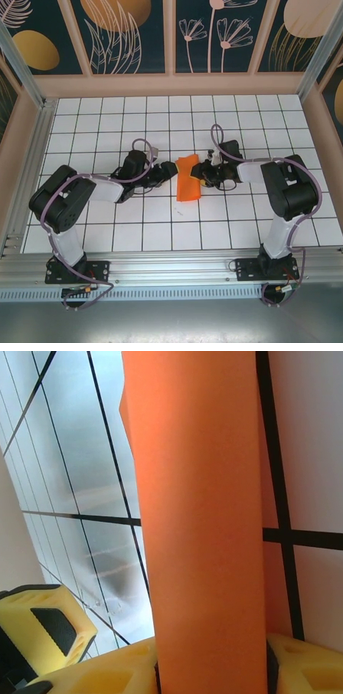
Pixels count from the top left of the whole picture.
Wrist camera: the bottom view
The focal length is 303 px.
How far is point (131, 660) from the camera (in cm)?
7.3
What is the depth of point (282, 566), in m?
0.082
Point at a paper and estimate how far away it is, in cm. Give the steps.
Location: (204, 543)
Opposite edges: (143, 536), (261, 532)
Span in pixels = √((261 − 143)² + (536 − 532)²) = 118 px
Actual span ≈ 2.3 cm
Depth = focal length × actual span / span in pixels = 303 × 2.3 / 118 = 5.9 cm
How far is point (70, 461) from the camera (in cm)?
21.3
